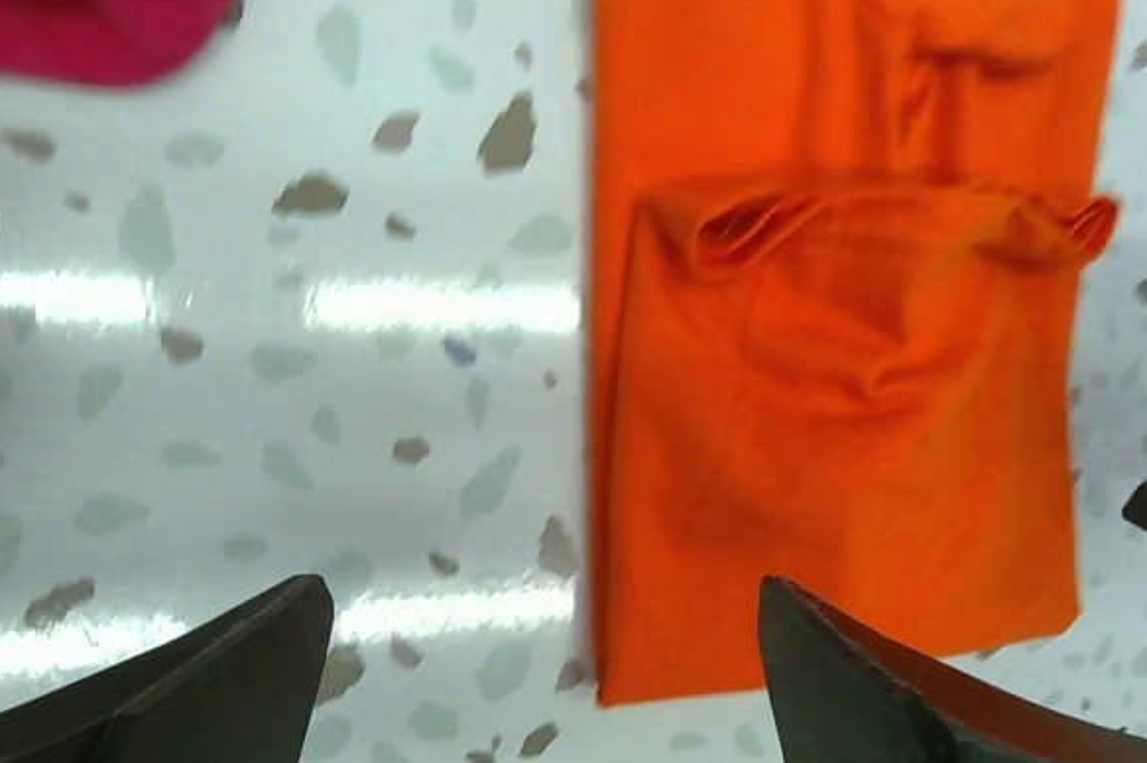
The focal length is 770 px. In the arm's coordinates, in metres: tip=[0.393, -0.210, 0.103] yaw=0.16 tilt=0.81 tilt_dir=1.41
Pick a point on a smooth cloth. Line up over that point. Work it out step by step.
Smooth cloth: pixel (109, 36)
Spot straight below the gripper: (461, 522)
Gap right in the image ≈ -0.086 m
Gap up in the image ≈ 0.121 m
Image right, in the arm's axes = (cos(yaw), sin(yaw)) = (cos(0.16), sin(0.16)) = (0.987, 0.159)
Image up, in the arm's axes = (-sin(yaw), cos(yaw)) = (-0.159, 0.987)
Move = gap right × image right + gap up × image up = -0.086 × (0.987, 0.159) + 0.121 × (-0.159, 0.987) = (-0.104, 0.106) m
Goal = tip + move = (0.393, -0.210) + (-0.104, 0.106) = (0.289, -0.104) m
Distance to move = √((-0.104)² + 0.106²) = 0.148 m
Lined up before moving (within 0.02 m)? 0.148 ≥ 0.02, so no
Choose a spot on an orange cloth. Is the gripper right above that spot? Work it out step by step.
Orange cloth: pixel (848, 221)
Spot straight below the gripper: (461, 522)
Gap right in the image ≈ 0.102 m
Gap up in the image ≈ 0.088 m
Image right, in the arm's axes = (cos(yaw), sin(yaw)) = (cos(0.16), sin(0.16)) = (0.987, 0.159)
Image up, in the arm's axes = (-sin(yaw), cos(yaw)) = (-0.159, 0.987)
Move = gap right × image right + gap up × image up = 0.102 × (0.987, 0.159) + 0.088 × (-0.159, 0.987) = (0.087, 0.103) m
Goal = tip + move = (0.393, -0.210) + (0.087, 0.103) = (0.480, -0.107) m
Distance to move = √(0.087² + 0.103²) = 0.135 m
Lined up (within 0.02 m)? 0.135 ≥ 0.02, so no
